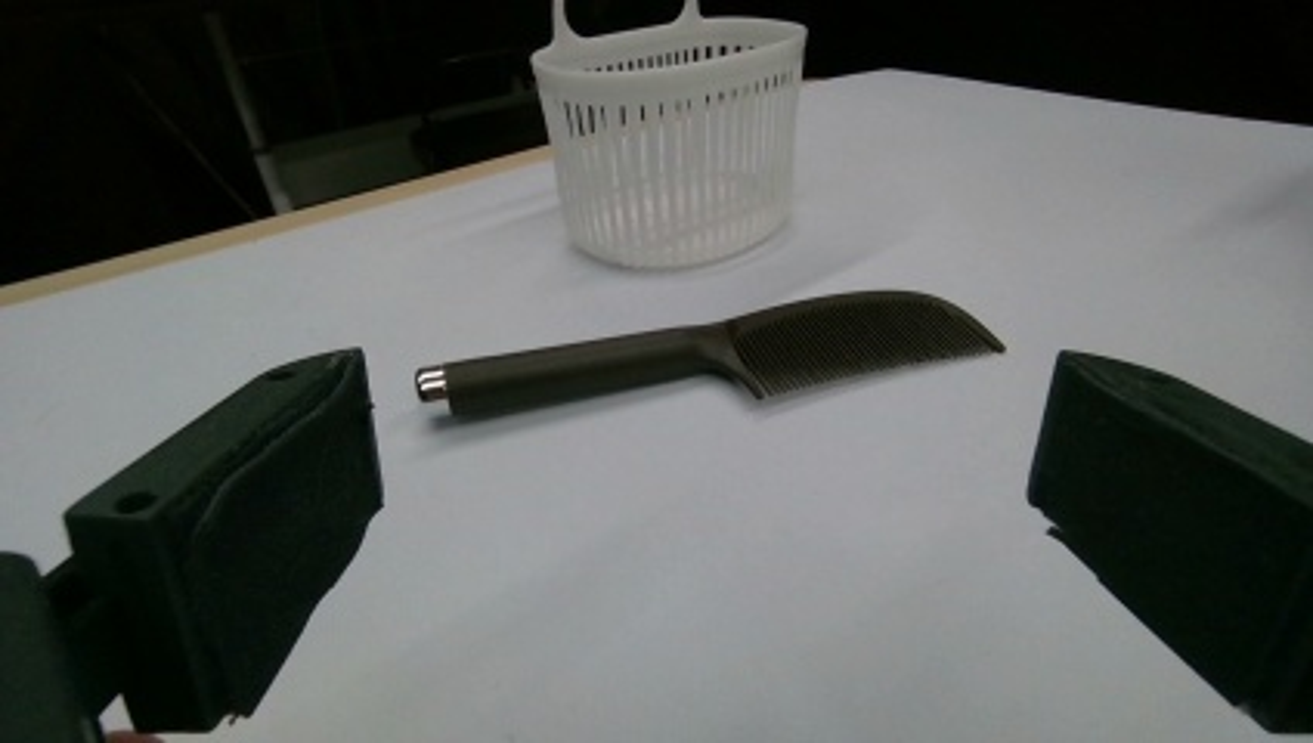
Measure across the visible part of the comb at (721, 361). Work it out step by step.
Real size ≈ 20.8 cm
Edge pixels: (449, 409), (973, 317)
Apparent size = √((973 - 449)² + (409 - 317)²) = 532 px
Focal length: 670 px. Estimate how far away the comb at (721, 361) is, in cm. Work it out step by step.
Depth = focal length · real size / apparent size = 670 · 20.8 / 532 = 26.2 cm
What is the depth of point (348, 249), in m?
0.372
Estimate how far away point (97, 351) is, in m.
0.287
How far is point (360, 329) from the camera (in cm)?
29.2
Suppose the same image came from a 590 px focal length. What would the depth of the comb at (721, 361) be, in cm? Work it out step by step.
Depth = focal length · real size / apparent size = 590 · 20.8 / 532 = 23.1 cm
